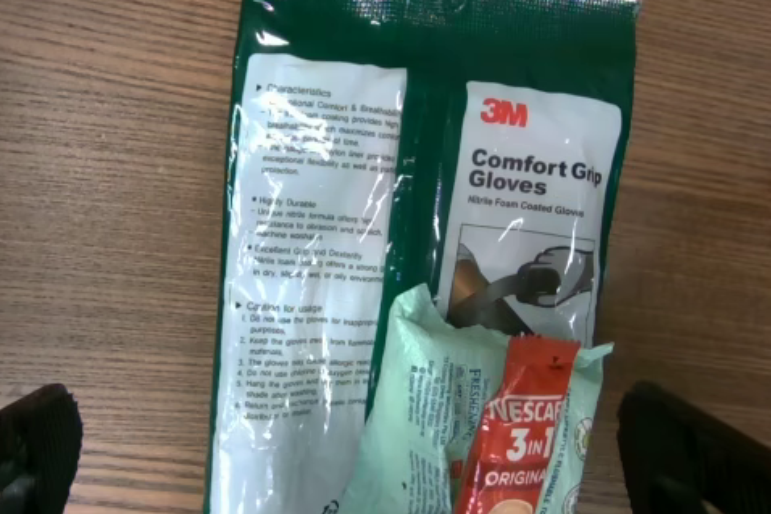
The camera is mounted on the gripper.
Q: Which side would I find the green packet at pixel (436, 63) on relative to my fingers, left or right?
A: Right.
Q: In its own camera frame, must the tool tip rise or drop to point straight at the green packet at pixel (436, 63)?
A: Up.
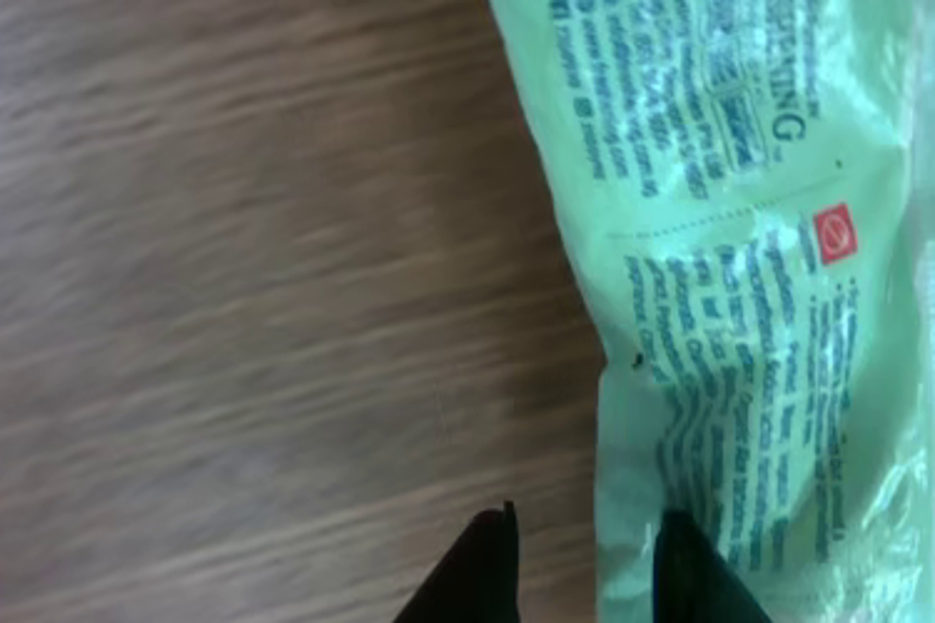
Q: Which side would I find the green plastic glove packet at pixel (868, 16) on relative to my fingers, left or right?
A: Right.
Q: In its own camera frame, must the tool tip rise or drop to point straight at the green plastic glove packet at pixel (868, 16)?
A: Up.
